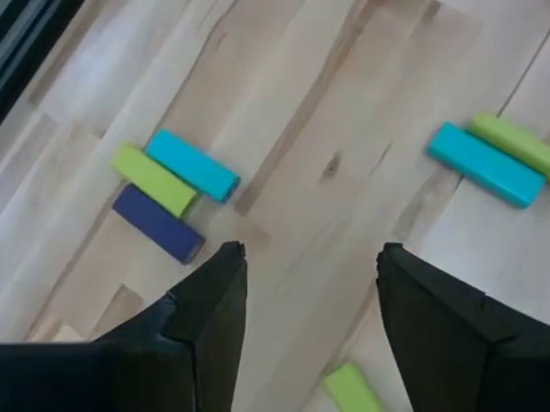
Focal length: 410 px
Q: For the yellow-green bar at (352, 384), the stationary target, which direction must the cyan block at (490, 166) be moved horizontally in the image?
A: Left
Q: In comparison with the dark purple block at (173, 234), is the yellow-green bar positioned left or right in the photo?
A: Right
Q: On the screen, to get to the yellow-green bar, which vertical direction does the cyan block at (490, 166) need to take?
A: Down
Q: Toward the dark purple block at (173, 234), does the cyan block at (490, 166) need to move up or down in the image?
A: Down
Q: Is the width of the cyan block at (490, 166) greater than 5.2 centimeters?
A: No
